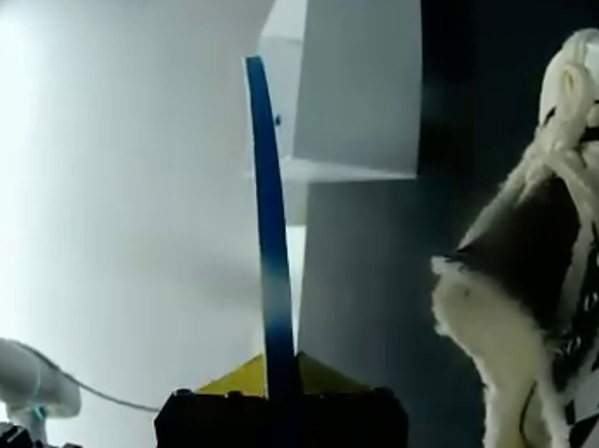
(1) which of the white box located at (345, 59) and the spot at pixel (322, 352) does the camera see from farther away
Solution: The spot at pixel (322, 352) is farther.
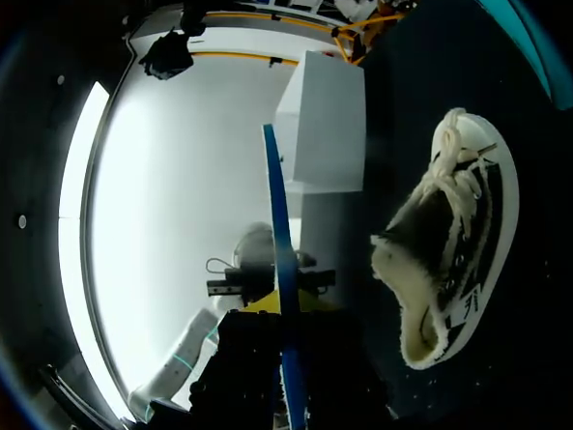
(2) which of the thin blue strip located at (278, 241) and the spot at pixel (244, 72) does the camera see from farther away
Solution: The spot at pixel (244, 72) is farther.
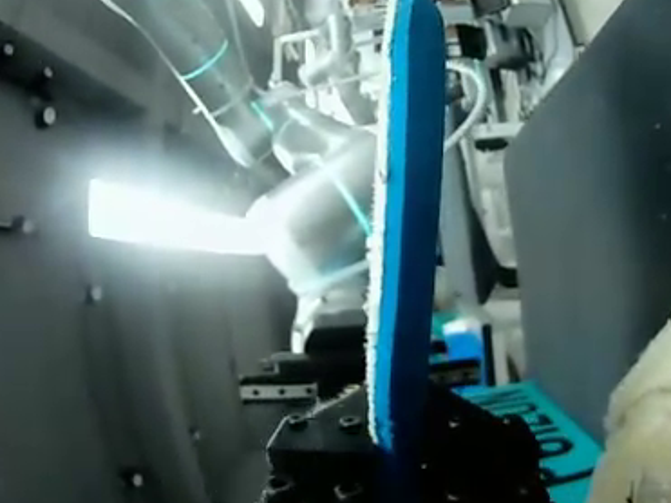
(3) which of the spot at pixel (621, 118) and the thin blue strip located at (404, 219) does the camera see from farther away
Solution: The spot at pixel (621, 118) is farther.
